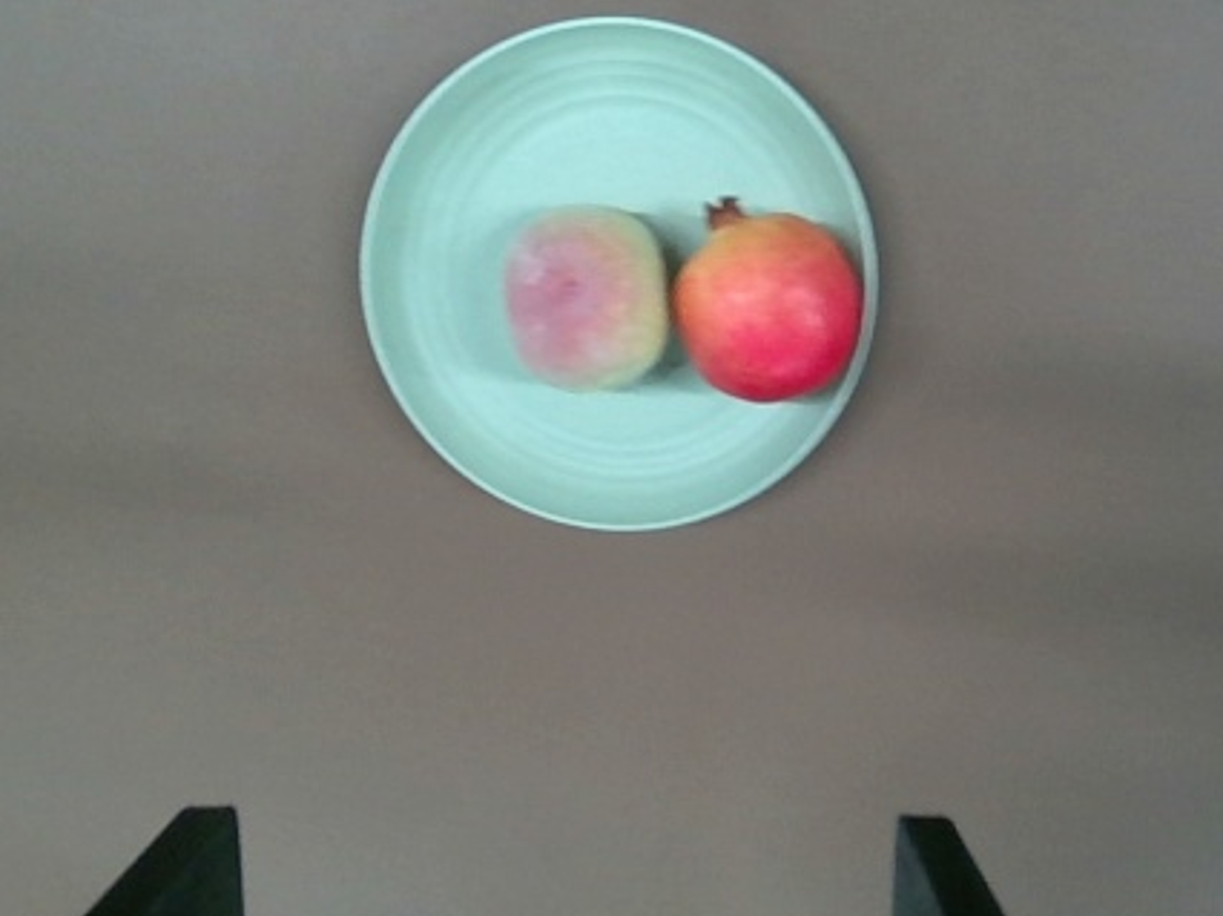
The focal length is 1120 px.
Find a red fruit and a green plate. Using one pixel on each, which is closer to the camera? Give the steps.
Red fruit: pixel (767, 300), depth ≈ 43.3 cm
Green plate: pixel (647, 116), depth ≈ 48.5 cm
Compare the depths: 43.3 < 48.5
Closer: red fruit
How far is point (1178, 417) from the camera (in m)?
0.500
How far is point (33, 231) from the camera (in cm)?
53.1
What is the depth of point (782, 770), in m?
0.565
